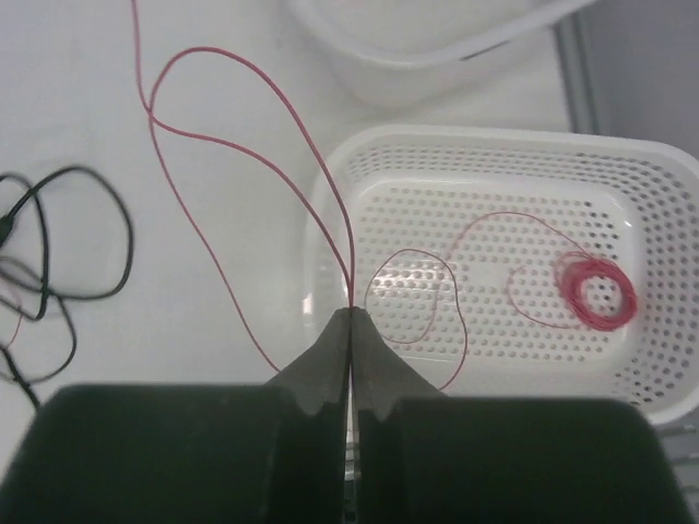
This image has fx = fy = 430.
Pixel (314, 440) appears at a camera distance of 4.9cm.
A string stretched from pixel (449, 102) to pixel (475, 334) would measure 24.3cm.
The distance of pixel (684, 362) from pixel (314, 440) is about 44.2cm.
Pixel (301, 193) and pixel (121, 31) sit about 25.9cm from each other.
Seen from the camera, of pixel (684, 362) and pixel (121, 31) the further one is pixel (121, 31).
